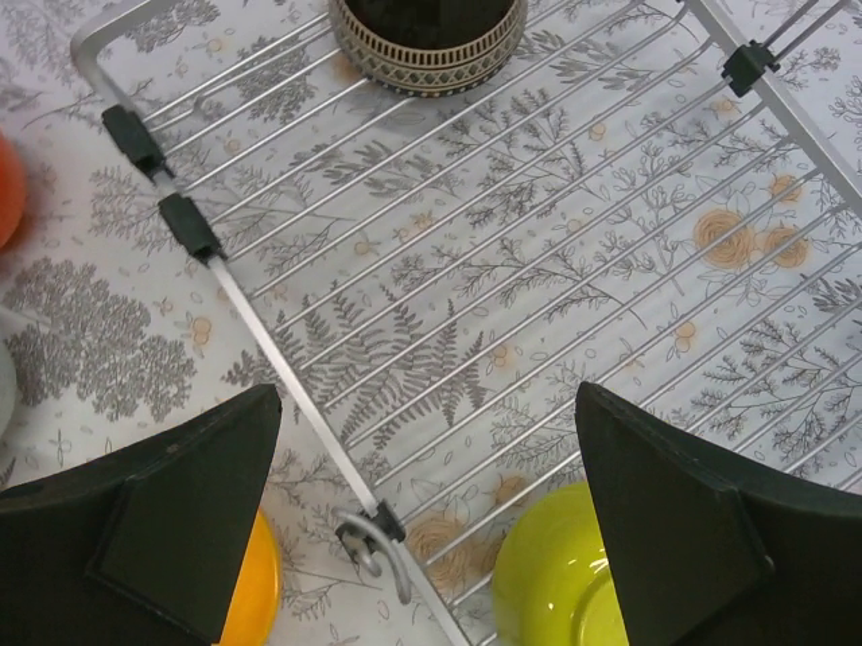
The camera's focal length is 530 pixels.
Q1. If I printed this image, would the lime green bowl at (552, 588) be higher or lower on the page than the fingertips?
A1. lower

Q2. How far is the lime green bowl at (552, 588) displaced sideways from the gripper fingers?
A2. right 5.2 centimetres

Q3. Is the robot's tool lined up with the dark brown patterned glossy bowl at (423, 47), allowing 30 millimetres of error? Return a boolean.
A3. true

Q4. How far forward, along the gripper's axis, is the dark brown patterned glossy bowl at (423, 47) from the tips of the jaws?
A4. 19.6 centimetres

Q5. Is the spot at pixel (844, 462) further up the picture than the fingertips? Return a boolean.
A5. false

